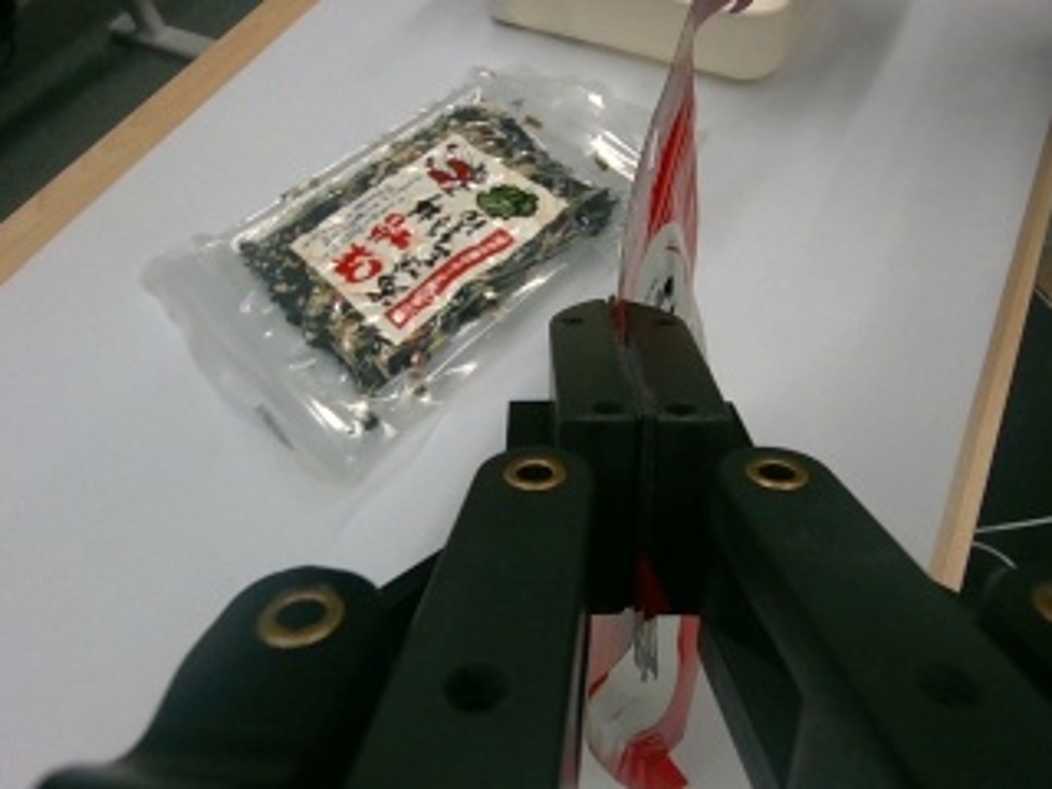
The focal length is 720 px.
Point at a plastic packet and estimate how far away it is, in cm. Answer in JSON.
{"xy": [340, 304], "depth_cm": 36.0}
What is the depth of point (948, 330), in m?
0.34
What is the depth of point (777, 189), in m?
0.40
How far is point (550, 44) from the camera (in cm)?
48.3
